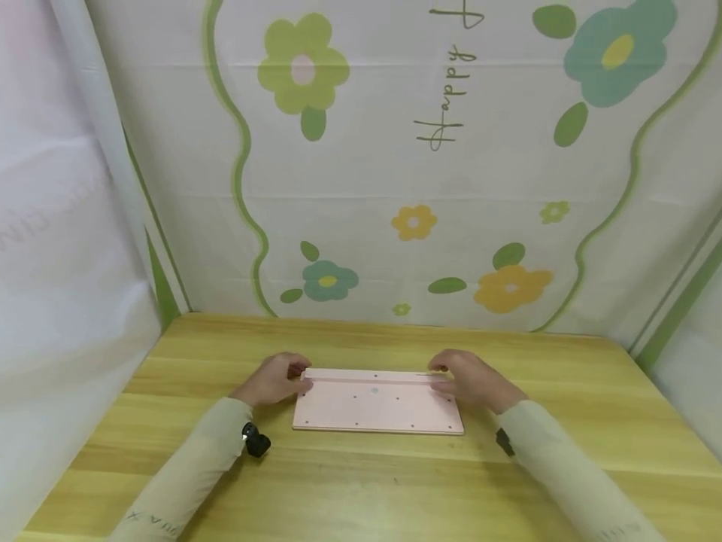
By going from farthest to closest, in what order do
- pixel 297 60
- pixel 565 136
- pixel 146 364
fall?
1. pixel 146 364
2. pixel 565 136
3. pixel 297 60

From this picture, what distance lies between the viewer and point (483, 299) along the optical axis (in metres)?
0.768

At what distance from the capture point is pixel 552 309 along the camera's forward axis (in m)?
0.782

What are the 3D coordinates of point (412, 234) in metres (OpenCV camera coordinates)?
(0.096, -0.077, 0.661)

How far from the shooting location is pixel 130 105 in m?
0.524

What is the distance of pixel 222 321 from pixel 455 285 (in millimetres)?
530

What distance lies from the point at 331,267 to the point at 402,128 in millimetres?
316

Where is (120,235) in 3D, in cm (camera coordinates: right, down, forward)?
(-40.5, -6.7, 56.7)

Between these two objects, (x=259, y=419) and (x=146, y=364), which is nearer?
(x=259, y=419)

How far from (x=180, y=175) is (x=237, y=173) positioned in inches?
4.28

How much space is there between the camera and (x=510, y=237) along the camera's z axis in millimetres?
662

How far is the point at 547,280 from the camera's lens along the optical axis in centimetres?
73.0

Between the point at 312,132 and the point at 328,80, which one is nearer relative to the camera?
the point at 328,80

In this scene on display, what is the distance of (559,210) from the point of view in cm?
62.1

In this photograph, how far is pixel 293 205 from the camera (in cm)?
62.5

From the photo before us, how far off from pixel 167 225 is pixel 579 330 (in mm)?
920

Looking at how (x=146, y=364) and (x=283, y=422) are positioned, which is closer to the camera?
(x=283, y=422)

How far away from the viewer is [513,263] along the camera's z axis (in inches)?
27.71

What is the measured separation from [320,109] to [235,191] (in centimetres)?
21.5

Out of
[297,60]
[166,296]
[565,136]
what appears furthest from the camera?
[166,296]

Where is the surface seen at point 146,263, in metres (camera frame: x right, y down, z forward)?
(-0.401, -0.016, 0.631)

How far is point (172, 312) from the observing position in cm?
77.5

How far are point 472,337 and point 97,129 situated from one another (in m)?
0.826
